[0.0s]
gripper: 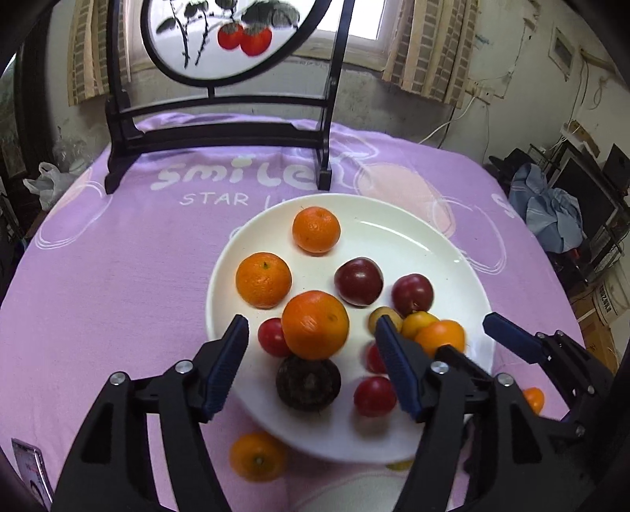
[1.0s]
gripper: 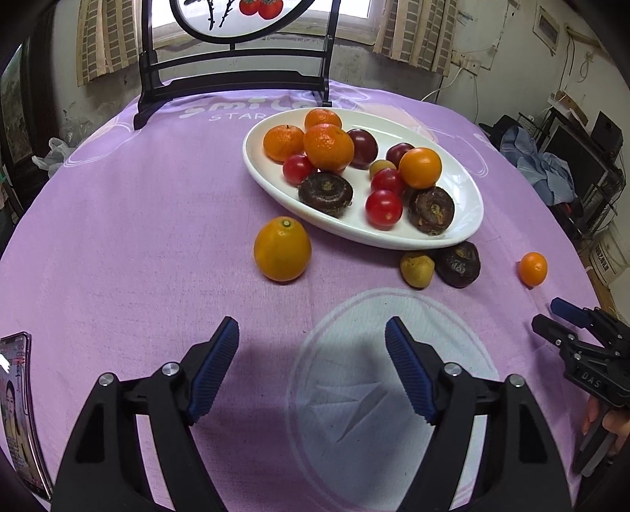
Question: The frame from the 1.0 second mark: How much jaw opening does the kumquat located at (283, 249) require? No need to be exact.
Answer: 4 centimetres.

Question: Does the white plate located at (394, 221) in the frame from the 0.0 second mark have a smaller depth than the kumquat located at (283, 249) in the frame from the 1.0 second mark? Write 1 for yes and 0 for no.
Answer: 0

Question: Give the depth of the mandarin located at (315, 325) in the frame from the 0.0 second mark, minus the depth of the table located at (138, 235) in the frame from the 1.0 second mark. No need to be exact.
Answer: -3 centimetres.

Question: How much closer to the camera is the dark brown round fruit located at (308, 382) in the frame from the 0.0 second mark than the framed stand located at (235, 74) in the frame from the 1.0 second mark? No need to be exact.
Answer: 20 centimetres.

